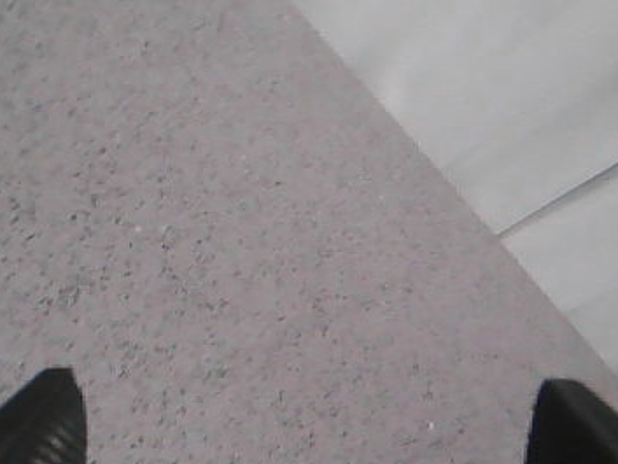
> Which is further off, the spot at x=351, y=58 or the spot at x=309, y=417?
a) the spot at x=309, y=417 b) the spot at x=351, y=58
b
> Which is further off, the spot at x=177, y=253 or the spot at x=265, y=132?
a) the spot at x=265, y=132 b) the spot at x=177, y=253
a
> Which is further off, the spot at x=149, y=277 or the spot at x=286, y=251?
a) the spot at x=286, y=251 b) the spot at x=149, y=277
a
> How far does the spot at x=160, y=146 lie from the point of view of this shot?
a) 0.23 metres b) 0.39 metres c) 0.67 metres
b
